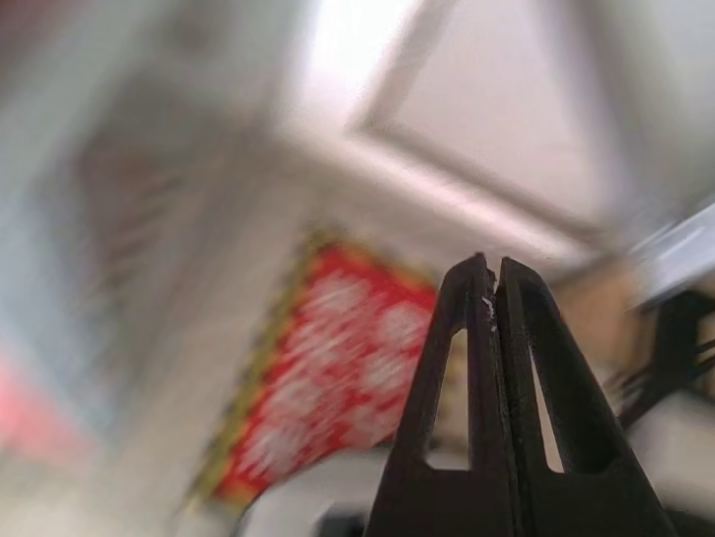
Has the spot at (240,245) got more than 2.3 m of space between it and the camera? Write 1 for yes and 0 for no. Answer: 0
